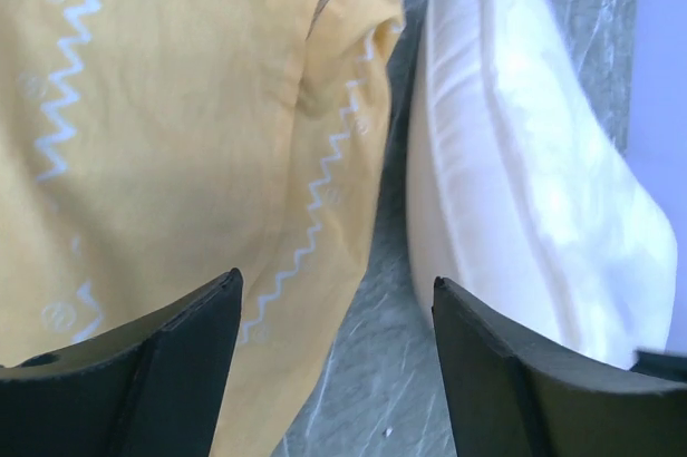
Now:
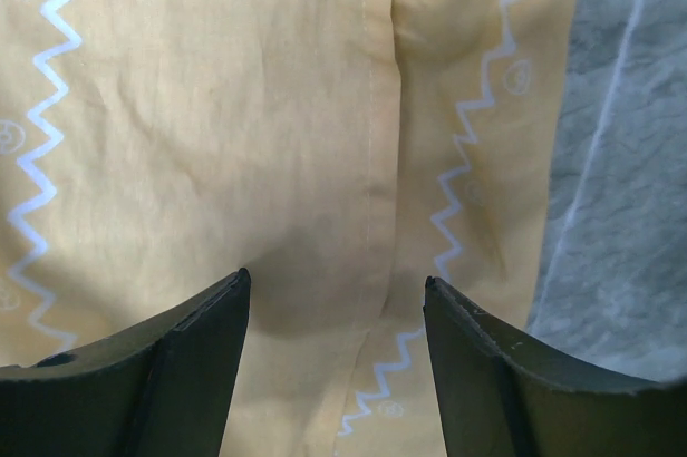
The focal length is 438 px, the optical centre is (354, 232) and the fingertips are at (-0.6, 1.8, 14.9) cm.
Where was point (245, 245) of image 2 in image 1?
[195, 196]
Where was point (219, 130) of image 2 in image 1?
[185, 121]
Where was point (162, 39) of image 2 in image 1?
[152, 55]
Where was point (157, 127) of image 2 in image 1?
[145, 109]
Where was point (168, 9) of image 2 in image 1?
[160, 38]
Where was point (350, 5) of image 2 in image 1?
[274, 70]
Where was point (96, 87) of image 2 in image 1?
[103, 72]
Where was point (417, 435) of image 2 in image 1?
[274, 363]
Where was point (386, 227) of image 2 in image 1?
[280, 203]
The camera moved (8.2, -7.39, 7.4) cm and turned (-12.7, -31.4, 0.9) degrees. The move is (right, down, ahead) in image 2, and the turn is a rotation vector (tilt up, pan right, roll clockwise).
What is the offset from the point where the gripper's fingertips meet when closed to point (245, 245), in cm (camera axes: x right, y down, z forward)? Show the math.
Match in image 1: (195, 196)
Lens distortion: small
Without the rotation = (195, 196) rotated by (12.7, 31.4, -0.9) degrees = (441, 97)
Parallax in x = 441 − 245 = 196 px
Pixels from centre = 441 − 354 = 87 px
Depth = (focal length × move right − pixels from centre × move ahead) / parallax = (438 × 8.2 − 87 × 7.4) / 196 = (3591.6 − 643.8) / 196 = 2947.8 / 196 = 15.0 cm
Right of the camera = (x − centre x) × depth / focal length = (245 − 354) × 15.0 / 438 = -3.7 cm
Down from the camera = (y − centre y) × depth / focal length = (245 − 232) × 15.0 / 438 = 0.4 cm
Offset = (right, down, depth) − fingertips = (-3.7, 0.4, 15.0) − (-0.6, 1.8, 14.9) = (-3.1, -1.4, 0.1) cm
Would closing now pinch that exact spot? maybe
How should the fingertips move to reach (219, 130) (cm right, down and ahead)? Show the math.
Match in image 1: (185, 121)
Lens distortion: small
Without the rotation = (185, 121) rotated by (12.7, 31.4, -0.9) degrees = (429, 18)
Parallax in x = 429 − 219 = 210 px
Pixels from centre = 429 − 354 = 75 px
Depth = (focal length × move right − pixels from centre × move ahead) / parallax = (438 × 8.2 − 75 × 7.4) / 210 = (3591.6 − 555) / 210 = 3036.6 / 210 = 14.5 cm
Right of the camera = (x − centre x) × depth / focal length = (219 − 354) × 14.5 / 438 = -4.5 cm
Down from the camera = (y − centre y) × depth / focal length = (130 − 232) × 14.5 / 438 = -3.4 cm
Offset = (right, down, depth) − fingertips = (-4.5, -3.4, 14.5) − (-0.6, 1.8, 14.9) = (-3.9, -5.2, -0.4) cm
Would closing now pinch that exact spot? no
